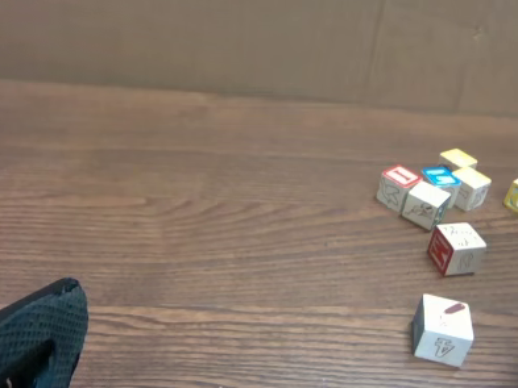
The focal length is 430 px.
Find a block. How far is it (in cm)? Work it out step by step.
Location: (443, 336)
Edges: (435, 361), (450, 300)
Size in the image = √((450 − 435)² + (361 − 300)²) = 63 px
Real size ≈ 4.0 cm
Distance from the camera = focal length × real size ÷ size in the image = 430 × 4.0 ÷ 63 = 27.3 cm
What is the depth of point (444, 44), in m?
0.601
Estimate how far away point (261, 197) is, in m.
0.408
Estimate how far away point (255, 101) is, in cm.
59.8
